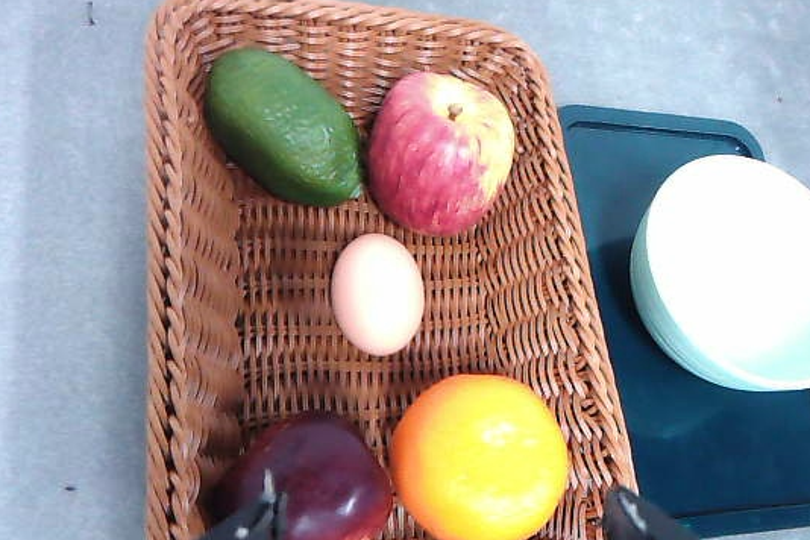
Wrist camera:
How wide is the green avocado-like fruit at <275, 122> from the gripper's point of view? Report lengths in inches. Answer: 2.1
Am I right that the egg at <376, 278> is wider than 1 inch? Answer: yep
Can the hand, opened 5 inches, get around the red apple at <440, 147>? Answer: yep
Find the distance between the red apple at <440, 147> and the camera. Report lengths in inches. Answer: 12.3
